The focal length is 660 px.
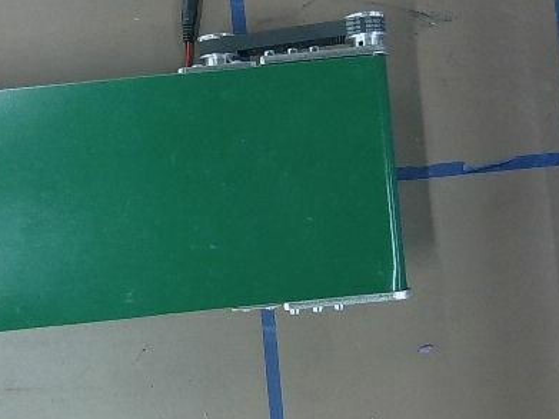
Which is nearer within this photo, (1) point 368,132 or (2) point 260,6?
(1) point 368,132

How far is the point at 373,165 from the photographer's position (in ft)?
1.364

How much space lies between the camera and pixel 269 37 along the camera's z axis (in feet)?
1.376

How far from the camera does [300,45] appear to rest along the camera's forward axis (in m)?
0.419

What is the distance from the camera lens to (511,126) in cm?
48.4

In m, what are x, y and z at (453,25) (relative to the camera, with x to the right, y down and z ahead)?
(0.127, -0.134, 0.480)

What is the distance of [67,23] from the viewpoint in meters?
0.470

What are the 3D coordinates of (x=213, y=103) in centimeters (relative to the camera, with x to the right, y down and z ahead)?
(-4.1, -6.6, 41.0)

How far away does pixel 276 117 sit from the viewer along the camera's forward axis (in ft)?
1.351

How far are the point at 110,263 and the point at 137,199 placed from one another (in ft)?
0.142

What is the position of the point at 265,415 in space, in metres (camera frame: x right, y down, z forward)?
(-0.010, 0.151, 0.486)

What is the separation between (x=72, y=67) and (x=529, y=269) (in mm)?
364

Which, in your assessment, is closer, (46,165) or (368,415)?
(46,165)

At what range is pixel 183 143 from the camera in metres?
0.410

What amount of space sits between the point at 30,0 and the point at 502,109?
34.9 cm

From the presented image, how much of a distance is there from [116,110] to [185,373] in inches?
7.81

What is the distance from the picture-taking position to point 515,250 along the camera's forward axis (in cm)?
48.8

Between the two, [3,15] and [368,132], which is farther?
[3,15]

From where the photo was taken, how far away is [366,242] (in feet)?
1.367

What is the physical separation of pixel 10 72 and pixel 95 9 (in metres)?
0.075

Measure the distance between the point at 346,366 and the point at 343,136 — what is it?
6.98 inches
